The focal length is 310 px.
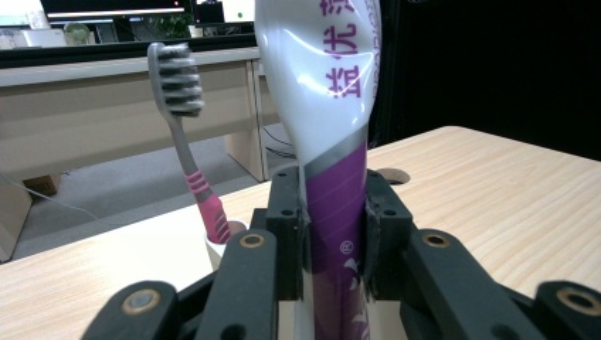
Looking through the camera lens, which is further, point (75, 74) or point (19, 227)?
point (19, 227)

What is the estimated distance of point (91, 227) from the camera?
1.465 metres

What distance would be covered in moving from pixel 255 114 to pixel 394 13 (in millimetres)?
776

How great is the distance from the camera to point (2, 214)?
1304mm

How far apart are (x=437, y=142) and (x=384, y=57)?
2.985 feet

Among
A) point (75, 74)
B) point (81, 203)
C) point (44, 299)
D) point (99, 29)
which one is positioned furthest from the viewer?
point (81, 203)

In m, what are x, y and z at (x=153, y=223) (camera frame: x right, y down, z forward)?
(-0.160, 0.057, 0.334)

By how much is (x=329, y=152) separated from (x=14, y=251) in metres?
1.810

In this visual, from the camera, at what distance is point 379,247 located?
0.077 metres

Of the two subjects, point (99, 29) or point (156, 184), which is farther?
point (156, 184)

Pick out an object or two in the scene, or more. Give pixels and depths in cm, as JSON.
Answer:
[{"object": "pink-handled toothbrush", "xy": [210, 208], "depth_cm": 14.4}, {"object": "purple-and-white toothpaste tube", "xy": [333, 142], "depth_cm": 8.0}]

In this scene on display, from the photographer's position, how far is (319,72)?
78 mm

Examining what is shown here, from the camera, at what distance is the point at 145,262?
0.909 ft

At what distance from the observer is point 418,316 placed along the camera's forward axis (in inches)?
2.60

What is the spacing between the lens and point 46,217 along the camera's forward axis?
1.574 metres

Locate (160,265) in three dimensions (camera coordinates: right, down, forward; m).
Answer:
(-0.125, 0.085, 0.274)

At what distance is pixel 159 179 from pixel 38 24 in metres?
0.931

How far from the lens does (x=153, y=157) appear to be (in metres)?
2.215
